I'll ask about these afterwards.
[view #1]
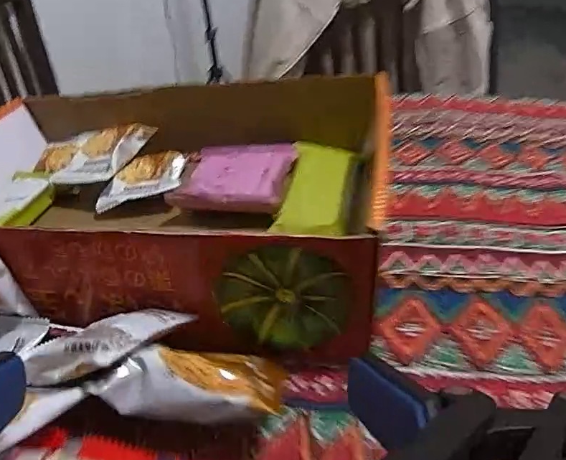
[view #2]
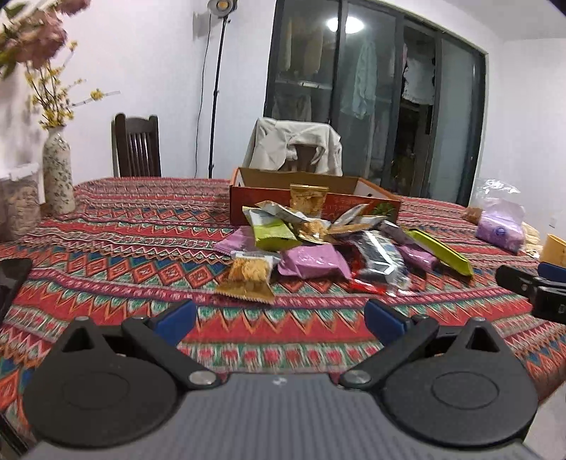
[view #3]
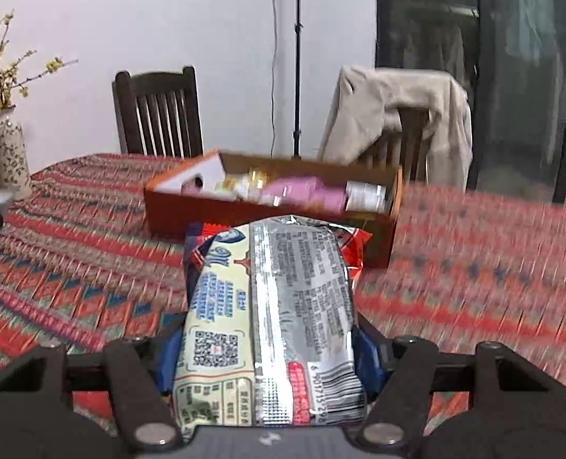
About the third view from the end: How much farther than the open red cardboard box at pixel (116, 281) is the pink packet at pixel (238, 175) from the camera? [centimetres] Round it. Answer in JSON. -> {"result_cm": 13}
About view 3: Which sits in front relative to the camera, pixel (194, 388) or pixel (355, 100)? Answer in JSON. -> {"result": "pixel (194, 388)"}
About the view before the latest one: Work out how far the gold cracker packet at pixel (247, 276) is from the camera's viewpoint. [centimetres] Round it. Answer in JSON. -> {"result_cm": 26}
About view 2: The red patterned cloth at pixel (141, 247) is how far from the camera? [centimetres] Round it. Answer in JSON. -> {"result_cm": 34}
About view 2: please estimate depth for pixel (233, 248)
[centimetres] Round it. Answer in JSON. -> {"result_cm": 35}
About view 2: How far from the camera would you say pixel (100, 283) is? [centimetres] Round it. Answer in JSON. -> {"result_cm": 25}
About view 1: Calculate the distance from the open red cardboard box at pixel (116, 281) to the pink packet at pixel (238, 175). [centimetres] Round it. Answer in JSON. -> {"result_cm": 15}
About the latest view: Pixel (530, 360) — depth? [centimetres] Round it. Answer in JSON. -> {"result_cm": 28}
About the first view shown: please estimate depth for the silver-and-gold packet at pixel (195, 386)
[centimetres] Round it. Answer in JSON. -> {"result_cm": 19}
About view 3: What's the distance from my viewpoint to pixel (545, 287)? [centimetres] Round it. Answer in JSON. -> {"result_cm": 39}
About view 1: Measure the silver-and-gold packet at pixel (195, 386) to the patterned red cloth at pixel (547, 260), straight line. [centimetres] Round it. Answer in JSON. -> {"result_cm": 21}
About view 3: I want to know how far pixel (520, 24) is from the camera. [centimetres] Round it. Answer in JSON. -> {"result_cm": 183}
